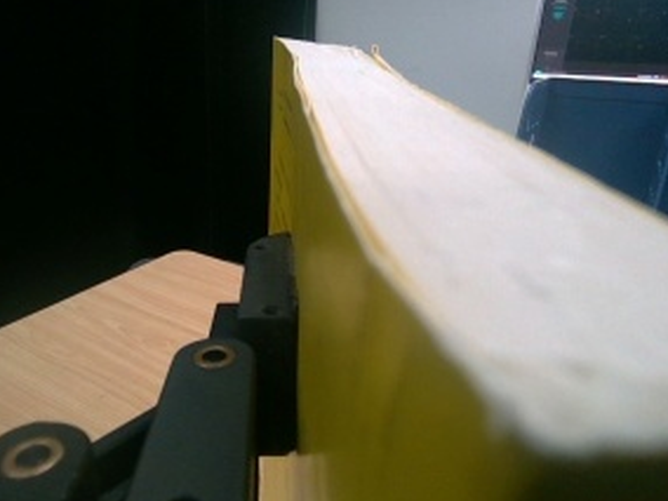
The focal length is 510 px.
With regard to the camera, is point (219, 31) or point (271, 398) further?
point (219, 31)

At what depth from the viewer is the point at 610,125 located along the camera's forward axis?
0.389 m

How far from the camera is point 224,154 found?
1649 mm

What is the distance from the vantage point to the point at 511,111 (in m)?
1.710

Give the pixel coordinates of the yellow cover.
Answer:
[309, 255]

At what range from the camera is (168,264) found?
703mm

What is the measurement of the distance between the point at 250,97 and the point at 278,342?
1562 millimetres

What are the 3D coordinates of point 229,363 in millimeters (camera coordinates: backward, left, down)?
(-80, 17, 18)

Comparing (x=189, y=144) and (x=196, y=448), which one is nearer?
(x=196, y=448)

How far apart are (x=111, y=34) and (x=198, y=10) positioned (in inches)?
10.50

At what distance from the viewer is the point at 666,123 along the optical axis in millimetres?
376

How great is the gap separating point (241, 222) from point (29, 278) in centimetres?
67.7

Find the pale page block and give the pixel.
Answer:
(546,271)

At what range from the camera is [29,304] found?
1313mm

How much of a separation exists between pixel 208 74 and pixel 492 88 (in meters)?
0.918

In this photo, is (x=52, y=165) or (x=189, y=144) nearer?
(x=52, y=165)

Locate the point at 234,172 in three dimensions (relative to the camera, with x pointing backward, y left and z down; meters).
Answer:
(-1.667, 0.332, -0.257)

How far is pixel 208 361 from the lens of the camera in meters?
0.081

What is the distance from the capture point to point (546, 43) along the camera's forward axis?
1653mm
